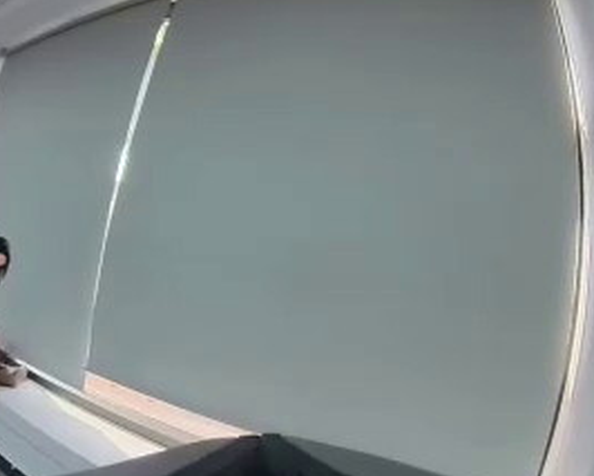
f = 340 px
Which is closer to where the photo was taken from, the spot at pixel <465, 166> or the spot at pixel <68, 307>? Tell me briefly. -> The spot at pixel <465, 166>, by the look of it.
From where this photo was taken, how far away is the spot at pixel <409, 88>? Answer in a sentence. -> Its depth is about 44.3 in.
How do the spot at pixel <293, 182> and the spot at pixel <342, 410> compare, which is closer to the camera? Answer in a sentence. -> That's the spot at pixel <342, 410>.
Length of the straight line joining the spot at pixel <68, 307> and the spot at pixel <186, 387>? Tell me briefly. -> 27.6 in or so.
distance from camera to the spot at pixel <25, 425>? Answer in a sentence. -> That's 39.8 in.
